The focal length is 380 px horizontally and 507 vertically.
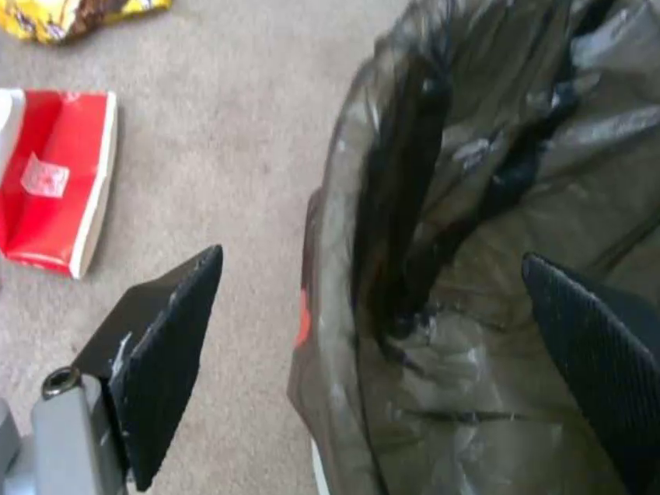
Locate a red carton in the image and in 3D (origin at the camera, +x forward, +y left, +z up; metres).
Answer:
(46, 183), at (0.342, 0.260, 0.044)

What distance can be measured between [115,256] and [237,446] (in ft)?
0.574

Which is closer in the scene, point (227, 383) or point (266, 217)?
point (227, 383)

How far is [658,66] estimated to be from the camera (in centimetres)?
18.3

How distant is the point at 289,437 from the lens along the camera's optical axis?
0.323m

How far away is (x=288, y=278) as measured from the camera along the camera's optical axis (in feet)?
1.226

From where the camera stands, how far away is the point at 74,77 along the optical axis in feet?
1.356

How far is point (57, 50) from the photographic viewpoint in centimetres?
42.1

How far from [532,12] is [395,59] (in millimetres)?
87

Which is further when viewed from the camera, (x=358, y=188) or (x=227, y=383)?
(x=227, y=383)

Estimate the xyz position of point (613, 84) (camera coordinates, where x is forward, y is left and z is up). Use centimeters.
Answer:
(19.6, -14.5, 6.3)

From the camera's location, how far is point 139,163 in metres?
0.389

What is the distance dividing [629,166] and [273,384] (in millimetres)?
280

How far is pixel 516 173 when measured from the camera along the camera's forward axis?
24.2 cm

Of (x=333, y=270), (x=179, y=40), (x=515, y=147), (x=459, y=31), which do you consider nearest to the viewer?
(x=333, y=270)

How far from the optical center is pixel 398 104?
0.138 meters

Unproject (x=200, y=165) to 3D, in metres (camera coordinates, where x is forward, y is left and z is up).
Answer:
(0.401, 0.136, 0.065)

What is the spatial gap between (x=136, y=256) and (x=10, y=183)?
0.107m
